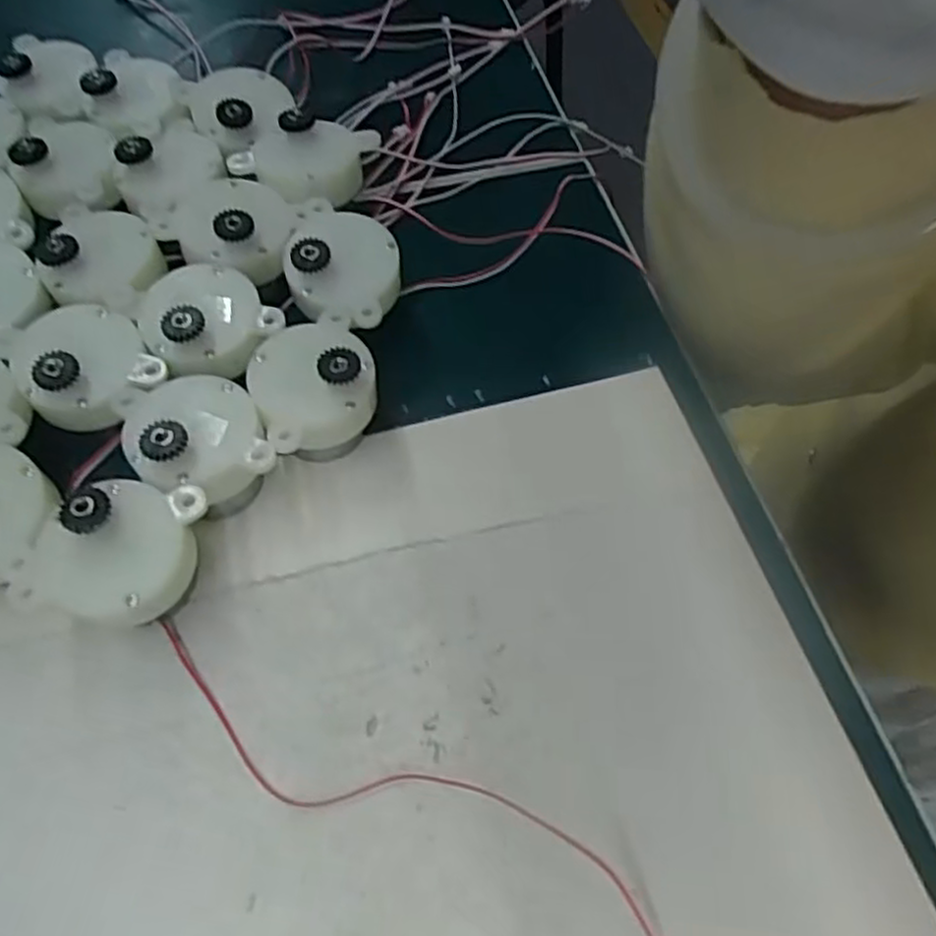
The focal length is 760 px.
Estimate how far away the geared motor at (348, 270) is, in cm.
22.4
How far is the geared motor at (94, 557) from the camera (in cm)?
18.0
